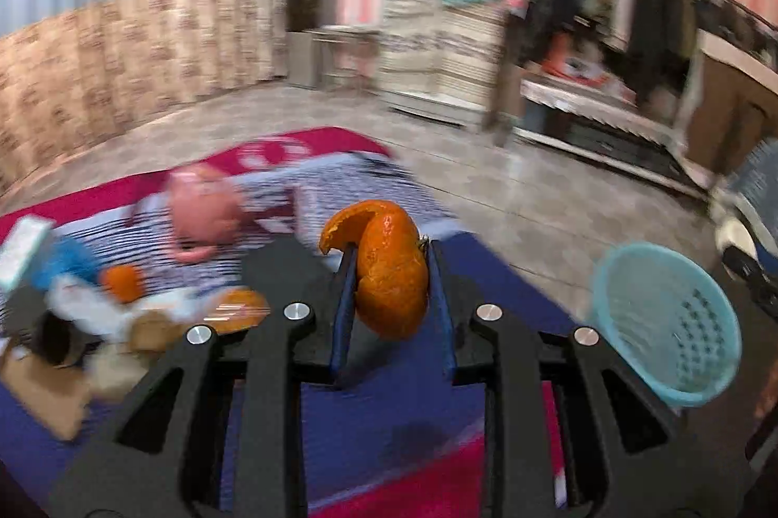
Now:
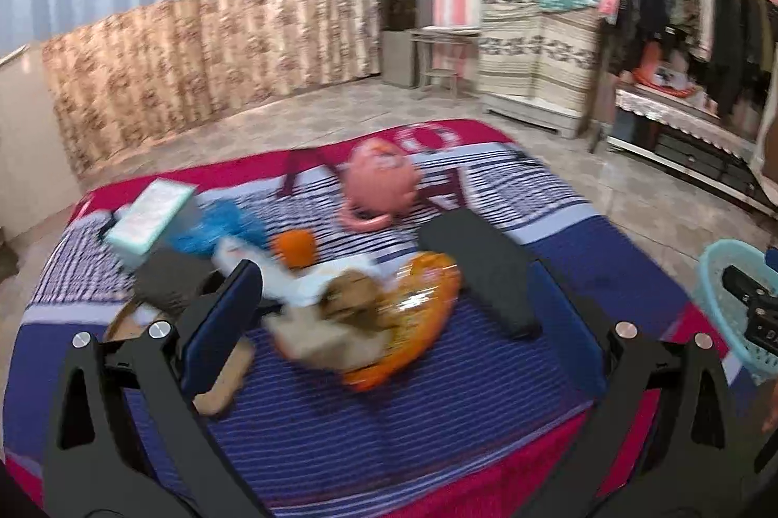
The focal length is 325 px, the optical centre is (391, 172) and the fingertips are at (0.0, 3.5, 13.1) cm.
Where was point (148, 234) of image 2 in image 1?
[15, 271]
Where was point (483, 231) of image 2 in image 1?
[301, 261]
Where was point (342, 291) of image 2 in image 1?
[136, 332]
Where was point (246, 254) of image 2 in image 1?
[78, 291]
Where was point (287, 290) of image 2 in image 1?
[110, 326]
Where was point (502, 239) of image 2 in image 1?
[319, 270]
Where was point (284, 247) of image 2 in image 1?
[112, 282]
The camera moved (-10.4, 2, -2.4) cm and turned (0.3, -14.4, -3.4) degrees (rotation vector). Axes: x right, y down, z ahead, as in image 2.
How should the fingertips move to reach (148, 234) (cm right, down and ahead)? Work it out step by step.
Match in image 1: (15, 271)
Lens distortion: too large to triangulate
Depth ≈ 24.8 cm
Right of the camera ≈ -23.9 cm
Down from the camera ≈ 6.1 cm
From the fingertips = (right, down, depth) - fingertips = (-23.9, 6.1, 24.8) - (0.0, 3.5, 13.1) = (-23.9, 2.6, 11.7) cm
If I closed now, would that point be between the fingertips? no
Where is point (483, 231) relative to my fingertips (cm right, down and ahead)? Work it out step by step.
Match in image 1: (301, 261)
Lens distortion: too large to triangulate
Depth ≈ 31.0 cm
Right of the camera ≈ 9.1 cm
Down from the camera ≈ 5.9 cm
From the fingertips = (right, down, depth) - fingertips = (9.1, 5.9, 31.0) - (0.0, 3.5, 13.1) = (9.1, 2.4, 17.9) cm
If I closed now, would that point be between the fingertips? no
